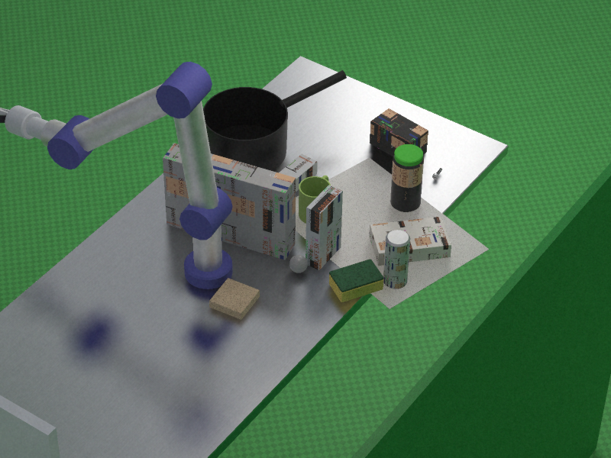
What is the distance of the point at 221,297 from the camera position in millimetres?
3656

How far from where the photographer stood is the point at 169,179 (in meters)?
3.75

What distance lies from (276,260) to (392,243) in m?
0.29

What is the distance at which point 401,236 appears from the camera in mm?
3636

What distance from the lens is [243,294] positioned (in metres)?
3.66

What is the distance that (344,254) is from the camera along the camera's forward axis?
3.79m

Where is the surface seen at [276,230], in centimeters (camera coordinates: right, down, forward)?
(-6.4, 0.4, 372.3)

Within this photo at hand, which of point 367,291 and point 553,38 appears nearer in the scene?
point 367,291

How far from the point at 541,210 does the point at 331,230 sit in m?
1.65

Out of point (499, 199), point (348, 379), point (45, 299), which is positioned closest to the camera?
point (45, 299)

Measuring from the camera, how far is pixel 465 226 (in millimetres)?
5170

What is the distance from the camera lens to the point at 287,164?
4.01 meters

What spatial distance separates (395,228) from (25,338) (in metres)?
0.85

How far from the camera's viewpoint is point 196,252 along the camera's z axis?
12.031ft

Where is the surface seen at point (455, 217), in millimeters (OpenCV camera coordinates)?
(459, -36, 5200)

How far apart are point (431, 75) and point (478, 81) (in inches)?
6.18

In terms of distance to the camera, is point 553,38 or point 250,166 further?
point 553,38

